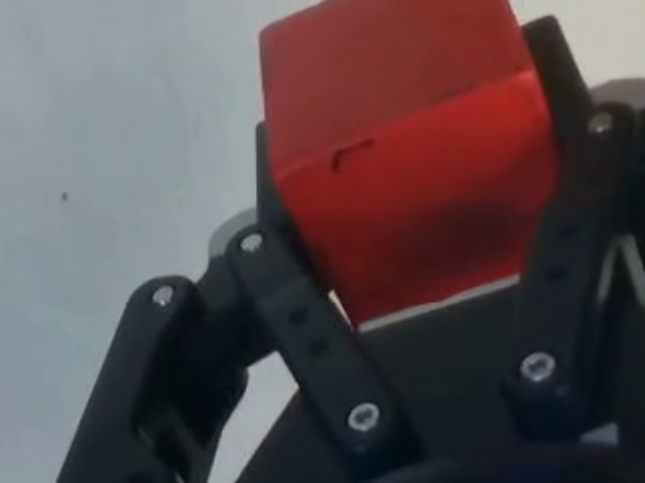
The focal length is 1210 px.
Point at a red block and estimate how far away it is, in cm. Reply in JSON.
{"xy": [411, 149], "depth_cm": 17.9}
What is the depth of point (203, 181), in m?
0.449
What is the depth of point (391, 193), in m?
0.185
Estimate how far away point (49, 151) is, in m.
0.441
